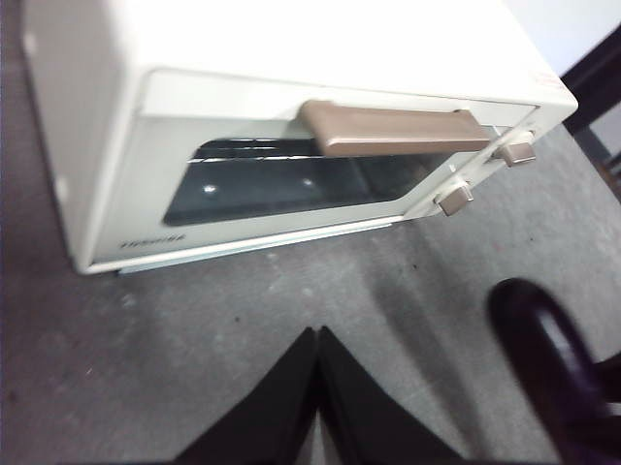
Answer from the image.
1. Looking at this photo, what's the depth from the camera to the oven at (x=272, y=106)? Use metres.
0.203m.
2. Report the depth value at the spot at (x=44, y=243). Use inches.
12.0in.
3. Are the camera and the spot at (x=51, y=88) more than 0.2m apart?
Yep.
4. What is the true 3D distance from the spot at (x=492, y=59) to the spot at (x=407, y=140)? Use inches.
5.3in.
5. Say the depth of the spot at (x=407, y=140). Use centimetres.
23.1cm.
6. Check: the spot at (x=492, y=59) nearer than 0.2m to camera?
Nope.
